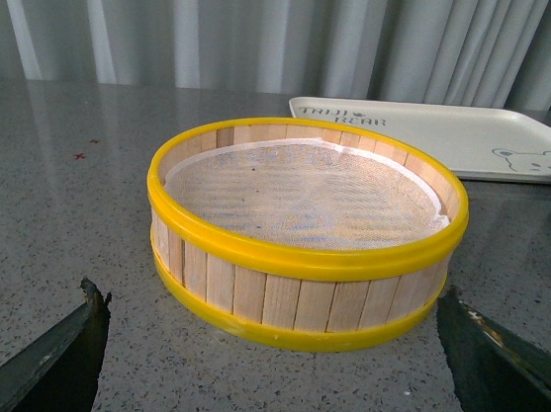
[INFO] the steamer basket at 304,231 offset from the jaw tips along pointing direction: 162 millimetres
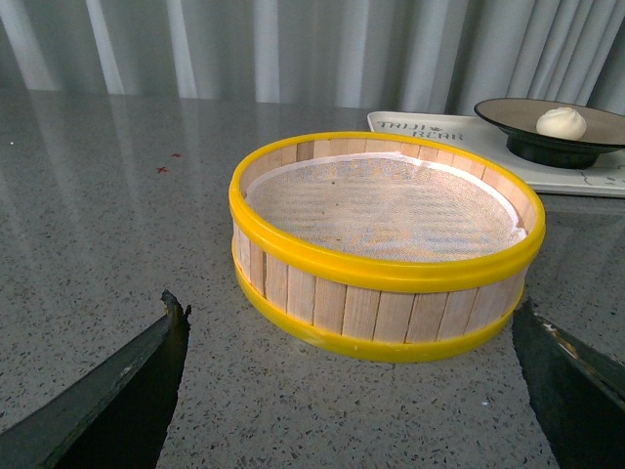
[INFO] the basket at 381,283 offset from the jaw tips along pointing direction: 81 millimetres
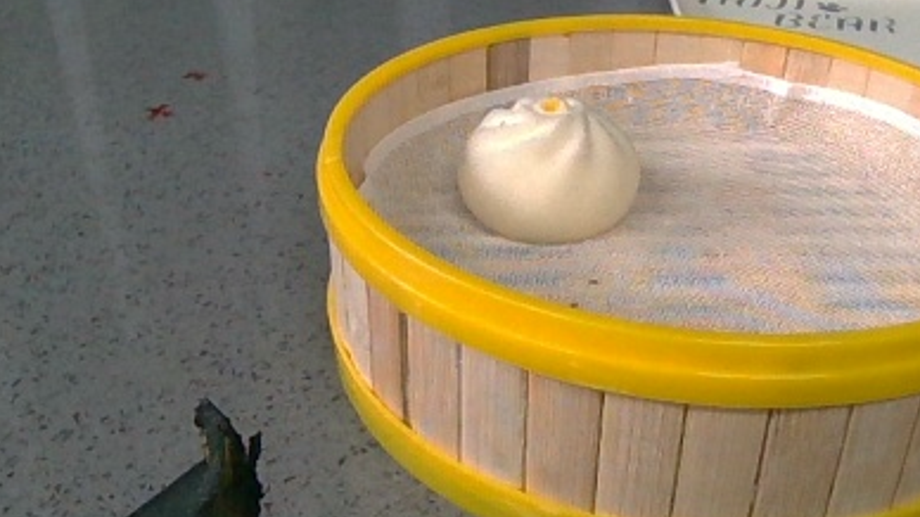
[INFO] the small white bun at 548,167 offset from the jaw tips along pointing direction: 188 millimetres
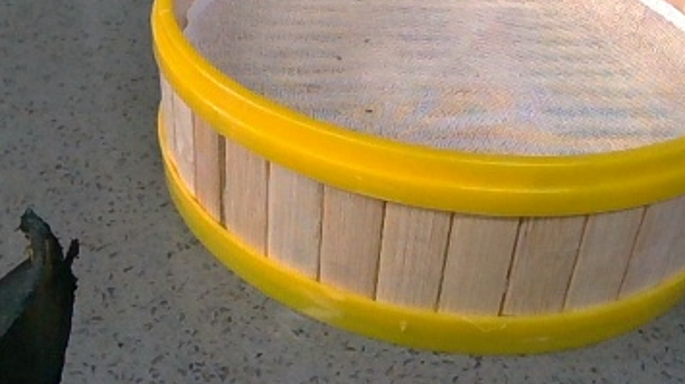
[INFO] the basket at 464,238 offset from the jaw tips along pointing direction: 80 millimetres
